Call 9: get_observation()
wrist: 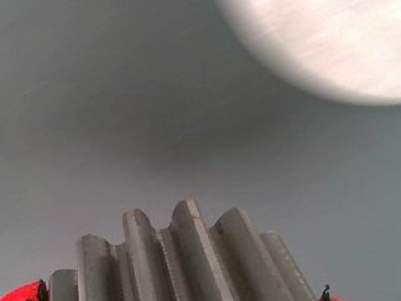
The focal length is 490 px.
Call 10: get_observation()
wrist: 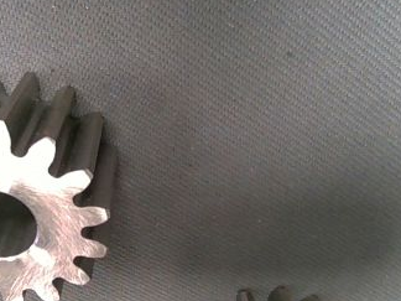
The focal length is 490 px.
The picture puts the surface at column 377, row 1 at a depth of 10 centimeters.
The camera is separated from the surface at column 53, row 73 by 10 centimeters.
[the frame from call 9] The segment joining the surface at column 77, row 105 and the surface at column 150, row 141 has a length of 3 centimeters.
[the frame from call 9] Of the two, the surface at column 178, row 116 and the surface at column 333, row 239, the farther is the surface at column 333, row 239.
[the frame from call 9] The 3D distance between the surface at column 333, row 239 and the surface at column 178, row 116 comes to 9 centimeters.
